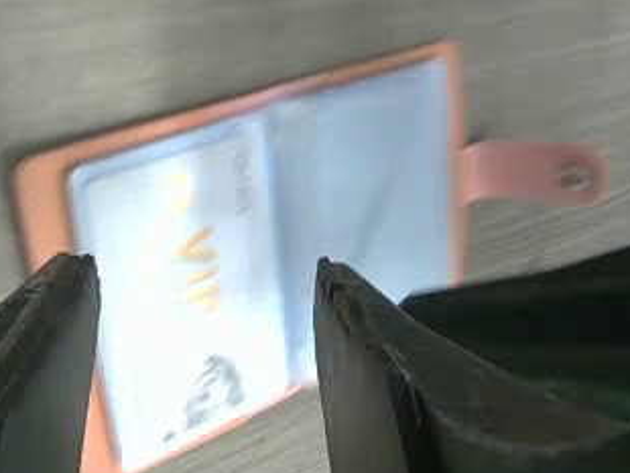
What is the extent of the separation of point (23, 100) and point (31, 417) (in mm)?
116

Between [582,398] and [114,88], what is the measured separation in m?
0.133

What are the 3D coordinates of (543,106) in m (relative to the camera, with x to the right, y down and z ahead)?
(0.088, -0.051, 0.318)

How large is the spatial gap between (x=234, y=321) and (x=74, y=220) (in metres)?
0.062

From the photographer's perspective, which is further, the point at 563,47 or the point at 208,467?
the point at 563,47

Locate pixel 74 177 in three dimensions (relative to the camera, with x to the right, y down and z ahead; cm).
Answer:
(-6.2, -1.5, 20.0)

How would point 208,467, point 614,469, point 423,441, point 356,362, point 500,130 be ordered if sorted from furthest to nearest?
point 500,130 > point 208,467 > point 356,362 > point 423,441 > point 614,469

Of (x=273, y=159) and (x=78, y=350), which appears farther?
(x=273, y=159)

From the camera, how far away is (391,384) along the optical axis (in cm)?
9.0

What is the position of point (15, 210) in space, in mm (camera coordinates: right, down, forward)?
(-76, -7, 195)

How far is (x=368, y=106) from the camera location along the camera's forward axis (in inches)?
9.92

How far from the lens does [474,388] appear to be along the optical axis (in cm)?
8.8

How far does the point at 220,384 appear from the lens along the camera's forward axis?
24.4 centimetres

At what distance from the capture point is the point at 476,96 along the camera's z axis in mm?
292

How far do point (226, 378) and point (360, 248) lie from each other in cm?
6.1

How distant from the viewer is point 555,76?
31.7 centimetres

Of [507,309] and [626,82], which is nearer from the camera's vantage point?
[507,309]

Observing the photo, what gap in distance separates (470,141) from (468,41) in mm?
37

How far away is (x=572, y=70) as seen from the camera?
32.2 centimetres

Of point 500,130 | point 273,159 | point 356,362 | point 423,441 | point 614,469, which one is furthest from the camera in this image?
point 500,130

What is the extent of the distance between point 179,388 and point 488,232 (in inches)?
5.61

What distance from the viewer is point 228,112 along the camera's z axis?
224mm

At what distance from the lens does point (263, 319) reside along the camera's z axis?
0.812 feet
